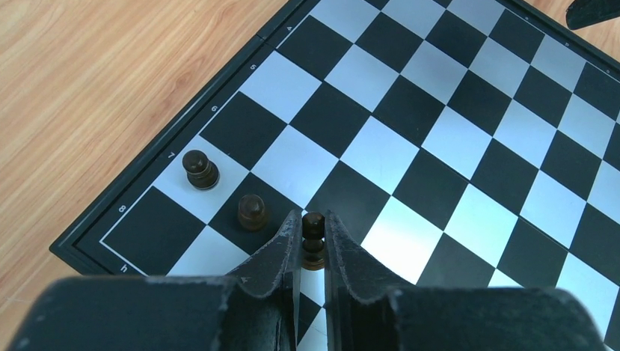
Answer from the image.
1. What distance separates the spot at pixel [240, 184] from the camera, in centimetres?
About 17.3 centimetres from the camera.
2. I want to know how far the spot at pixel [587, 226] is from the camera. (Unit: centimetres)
Maybe 19.1 centimetres.
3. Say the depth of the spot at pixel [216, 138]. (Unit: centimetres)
Estimated at 17.9 centimetres.
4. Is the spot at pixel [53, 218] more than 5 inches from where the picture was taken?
Yes.
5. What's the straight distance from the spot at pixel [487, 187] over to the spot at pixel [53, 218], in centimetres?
About 24.6 centimetres apart.
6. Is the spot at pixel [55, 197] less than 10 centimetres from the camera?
No.
